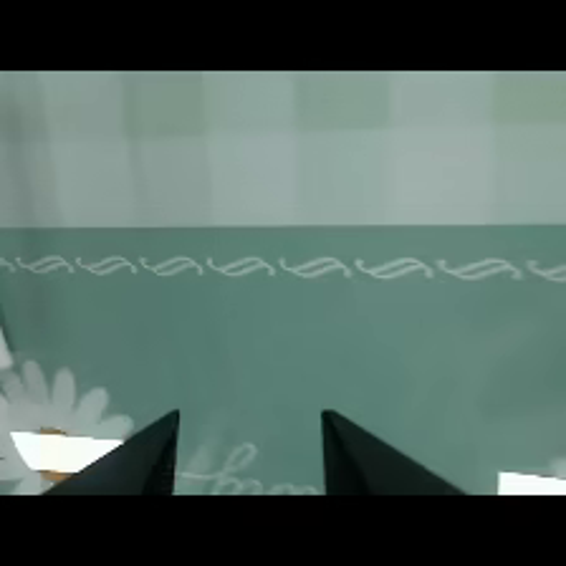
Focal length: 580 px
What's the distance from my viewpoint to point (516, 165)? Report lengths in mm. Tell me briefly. Looks like 258mm.
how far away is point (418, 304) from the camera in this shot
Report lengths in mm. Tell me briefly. Roughly 282mm.
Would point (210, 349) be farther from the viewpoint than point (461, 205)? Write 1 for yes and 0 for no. 1
